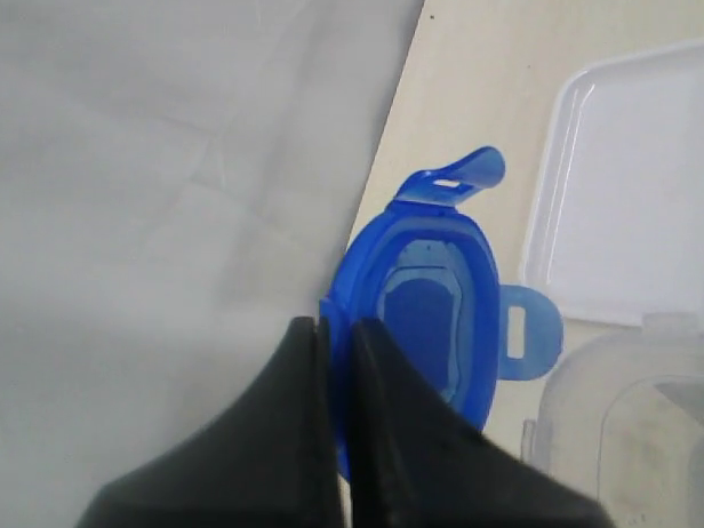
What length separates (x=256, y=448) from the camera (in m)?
0.069

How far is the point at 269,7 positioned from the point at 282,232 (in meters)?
0.206

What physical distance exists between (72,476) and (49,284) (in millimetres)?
144

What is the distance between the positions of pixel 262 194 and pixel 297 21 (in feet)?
0.558

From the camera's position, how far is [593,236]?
382 mm

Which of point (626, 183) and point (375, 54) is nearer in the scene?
point (626, 183)

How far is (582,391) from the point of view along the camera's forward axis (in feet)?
1.167

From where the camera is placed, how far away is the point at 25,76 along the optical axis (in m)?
0.391

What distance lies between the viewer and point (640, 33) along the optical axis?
0.406 m

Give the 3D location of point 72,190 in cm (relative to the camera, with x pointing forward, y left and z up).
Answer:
(41.5, 20.7, 5.5)

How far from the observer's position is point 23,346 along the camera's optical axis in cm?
40.2

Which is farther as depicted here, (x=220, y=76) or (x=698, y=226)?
(x=220, y=76)

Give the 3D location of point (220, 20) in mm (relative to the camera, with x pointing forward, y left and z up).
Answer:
(477, 114, 210)

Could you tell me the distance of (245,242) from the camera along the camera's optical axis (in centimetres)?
50.7

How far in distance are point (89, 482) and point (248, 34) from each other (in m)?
0.389

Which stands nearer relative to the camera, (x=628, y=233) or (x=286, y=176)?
(x=628, y=233)

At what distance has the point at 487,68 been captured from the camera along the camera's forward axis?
20.09 inches

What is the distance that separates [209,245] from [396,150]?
0.694 feet

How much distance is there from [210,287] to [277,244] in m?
0.076

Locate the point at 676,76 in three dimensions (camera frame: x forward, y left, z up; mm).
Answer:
(375, -215, 125)

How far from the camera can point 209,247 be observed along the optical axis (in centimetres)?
48.6
